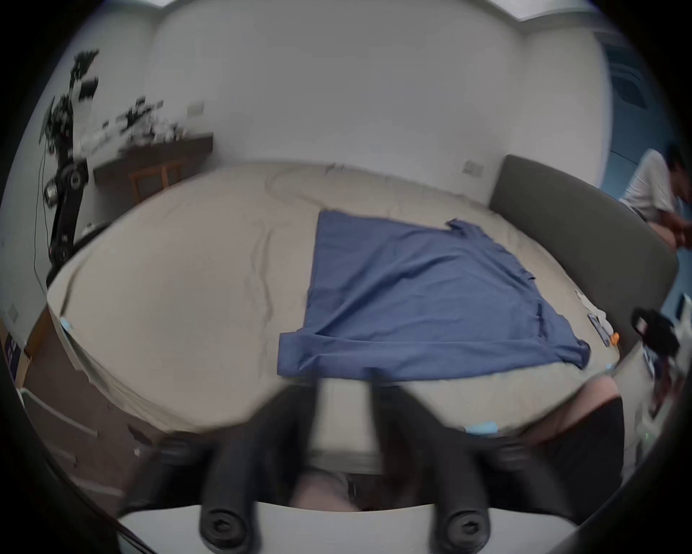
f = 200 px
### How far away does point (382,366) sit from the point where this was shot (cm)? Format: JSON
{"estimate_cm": 22.0}

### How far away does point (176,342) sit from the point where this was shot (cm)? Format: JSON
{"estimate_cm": 19.1}

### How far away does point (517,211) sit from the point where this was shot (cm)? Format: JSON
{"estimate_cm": 104.5}

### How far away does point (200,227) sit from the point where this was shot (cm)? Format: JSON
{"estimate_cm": 40.7}

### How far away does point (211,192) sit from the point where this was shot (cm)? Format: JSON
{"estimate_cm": 61.2}

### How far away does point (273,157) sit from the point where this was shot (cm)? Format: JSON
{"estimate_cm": 123.7}

